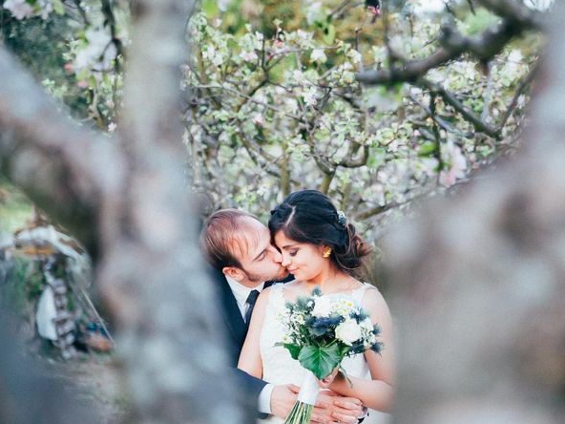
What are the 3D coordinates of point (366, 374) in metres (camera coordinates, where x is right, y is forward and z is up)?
(0.37, 3.70, -0.73)

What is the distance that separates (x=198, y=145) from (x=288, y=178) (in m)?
0.75

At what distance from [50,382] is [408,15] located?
5.59m

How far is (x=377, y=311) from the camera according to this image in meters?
3.62

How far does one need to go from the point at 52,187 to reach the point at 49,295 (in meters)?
7.04

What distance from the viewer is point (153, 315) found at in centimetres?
104

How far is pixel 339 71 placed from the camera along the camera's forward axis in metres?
5.80

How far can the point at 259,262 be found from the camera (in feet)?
12.6

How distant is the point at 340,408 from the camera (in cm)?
339

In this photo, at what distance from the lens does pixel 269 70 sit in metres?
6.04

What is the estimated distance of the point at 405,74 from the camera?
2259mm

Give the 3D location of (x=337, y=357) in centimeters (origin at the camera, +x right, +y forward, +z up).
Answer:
(20, 305, -54)

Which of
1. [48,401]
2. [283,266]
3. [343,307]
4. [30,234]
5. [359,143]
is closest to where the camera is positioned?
[48,401]

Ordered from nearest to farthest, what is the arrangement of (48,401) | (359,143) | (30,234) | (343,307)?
(48,401) → (343,307) → (359,143) → (30,234)

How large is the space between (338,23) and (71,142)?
334 inches

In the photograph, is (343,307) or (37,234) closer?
(343,307)

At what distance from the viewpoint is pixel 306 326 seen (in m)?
3.09

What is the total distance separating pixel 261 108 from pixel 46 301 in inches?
120

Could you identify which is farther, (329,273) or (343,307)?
(329,273)

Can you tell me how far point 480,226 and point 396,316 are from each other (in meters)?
0.11

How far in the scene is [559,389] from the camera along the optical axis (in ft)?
2.22

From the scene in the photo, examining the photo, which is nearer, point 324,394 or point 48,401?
point 48,401

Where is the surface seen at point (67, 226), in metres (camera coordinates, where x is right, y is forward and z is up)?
(-0.29, 1.12, -0.02)
